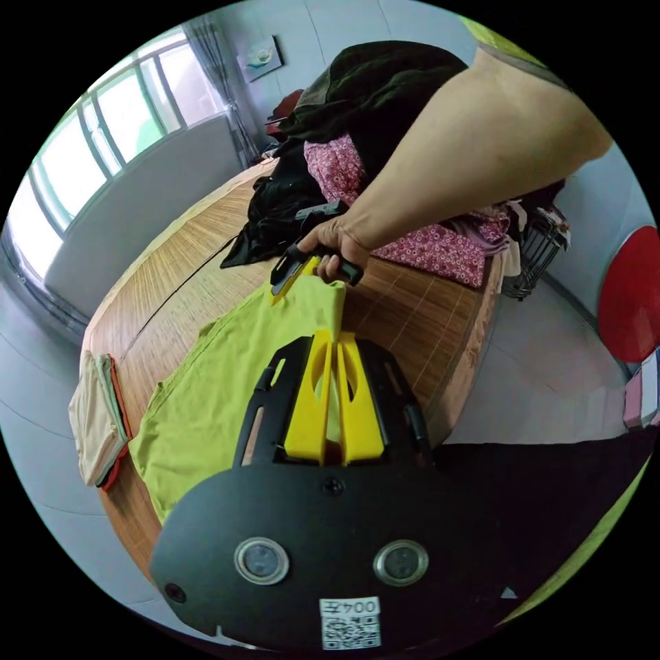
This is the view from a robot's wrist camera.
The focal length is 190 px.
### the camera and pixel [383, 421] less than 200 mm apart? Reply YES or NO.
YES

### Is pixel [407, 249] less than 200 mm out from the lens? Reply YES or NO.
NO

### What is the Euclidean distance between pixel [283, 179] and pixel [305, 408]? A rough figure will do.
The distance is about 673 mm.

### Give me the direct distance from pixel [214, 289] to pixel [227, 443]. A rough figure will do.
Around 394 mm.

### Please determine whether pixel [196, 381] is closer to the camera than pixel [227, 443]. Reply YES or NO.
NO

